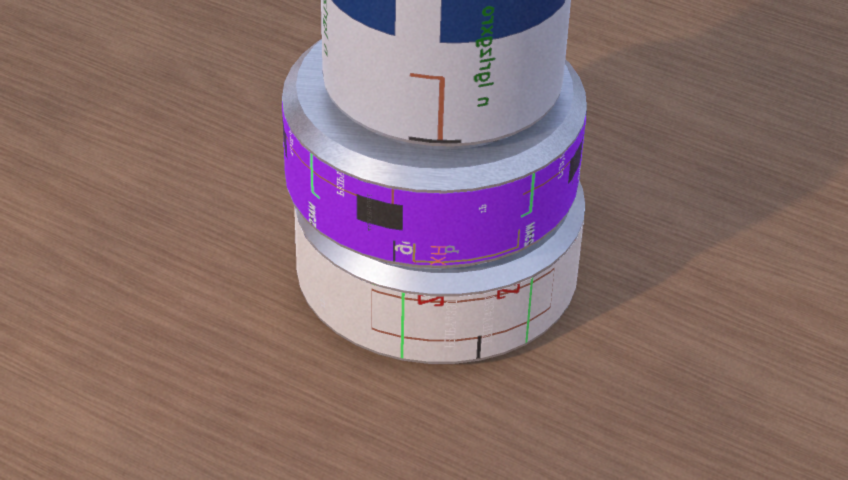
What's the distance to the point at [571, 18] from the camera position in m? Roughly is fine. Digits only. Answer: 0.60
What depth would a depth sensor at the camera report for the point at [404, 345] in m? Roughly is fine. Digits only. Answer: 0.46
depth from camera for the point at [384, 218]
I need it in m. Roughly is fine. Digits only. Answer: 0.43
